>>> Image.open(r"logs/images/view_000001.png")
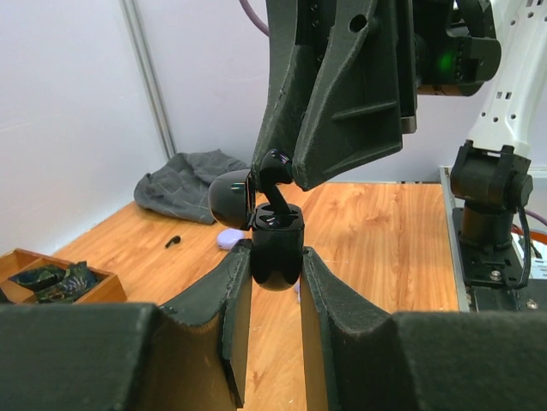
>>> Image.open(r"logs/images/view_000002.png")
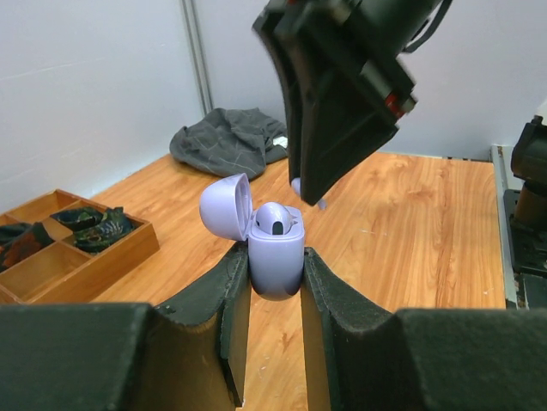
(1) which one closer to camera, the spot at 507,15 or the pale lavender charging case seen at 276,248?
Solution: pale lavender charging case seen at 276,248
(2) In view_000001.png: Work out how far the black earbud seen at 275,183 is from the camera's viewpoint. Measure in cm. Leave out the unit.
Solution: 13.7
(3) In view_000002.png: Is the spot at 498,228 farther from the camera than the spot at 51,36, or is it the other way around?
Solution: spot at 51,36
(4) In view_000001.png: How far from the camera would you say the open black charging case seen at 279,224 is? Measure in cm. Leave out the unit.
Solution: 12.7
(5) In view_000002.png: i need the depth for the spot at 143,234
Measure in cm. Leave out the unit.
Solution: 47.2
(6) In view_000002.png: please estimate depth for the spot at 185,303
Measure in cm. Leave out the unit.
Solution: 7.7
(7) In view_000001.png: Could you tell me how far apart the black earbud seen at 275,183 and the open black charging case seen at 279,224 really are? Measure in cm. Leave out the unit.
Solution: 1.9
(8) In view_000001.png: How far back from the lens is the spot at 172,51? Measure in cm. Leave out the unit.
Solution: 86.2
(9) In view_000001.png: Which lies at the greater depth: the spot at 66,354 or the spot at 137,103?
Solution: spot at 137,103
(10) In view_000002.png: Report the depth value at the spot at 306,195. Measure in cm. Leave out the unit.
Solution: 24.1
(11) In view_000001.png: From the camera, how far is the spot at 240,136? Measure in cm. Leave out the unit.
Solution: 90.7
